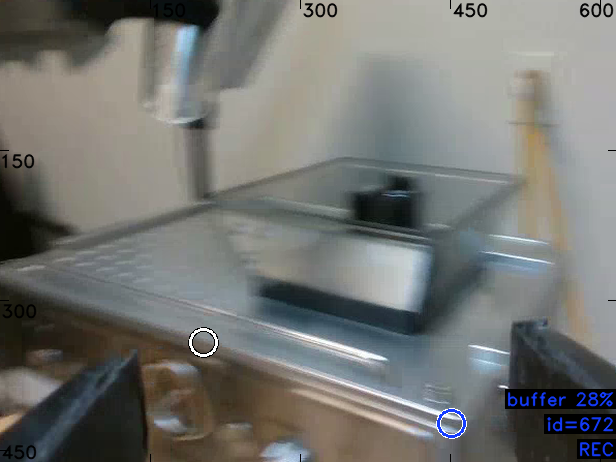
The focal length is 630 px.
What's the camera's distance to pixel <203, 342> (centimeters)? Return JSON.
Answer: {"answer_cm": 30.6}
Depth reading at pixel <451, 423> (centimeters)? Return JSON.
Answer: {"answer_cm": 24.5}
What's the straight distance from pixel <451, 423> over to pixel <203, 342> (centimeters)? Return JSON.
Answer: {"answer_cm": 12.5}
